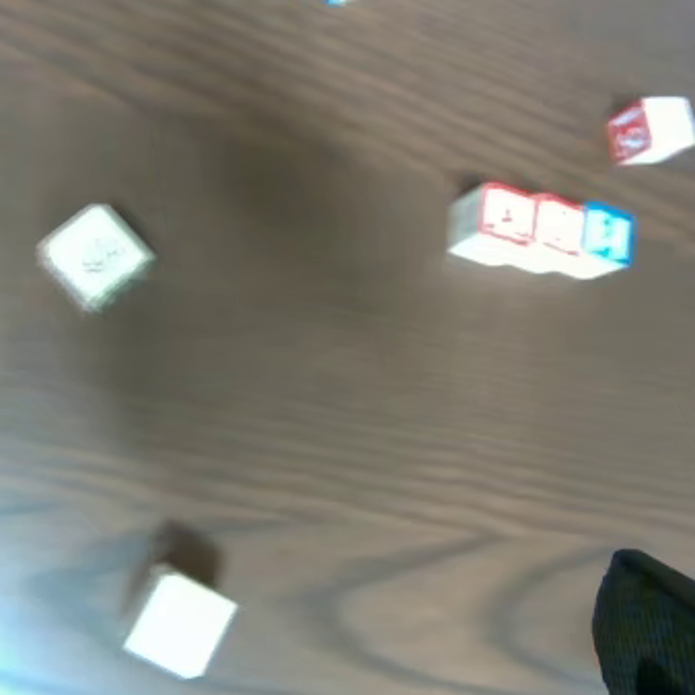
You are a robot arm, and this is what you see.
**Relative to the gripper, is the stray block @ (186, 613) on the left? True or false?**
True.

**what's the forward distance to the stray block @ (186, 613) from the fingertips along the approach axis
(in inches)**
Still 4.5in.

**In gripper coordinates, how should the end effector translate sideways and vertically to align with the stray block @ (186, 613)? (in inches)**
It's 1.5in left and 5.3in down.

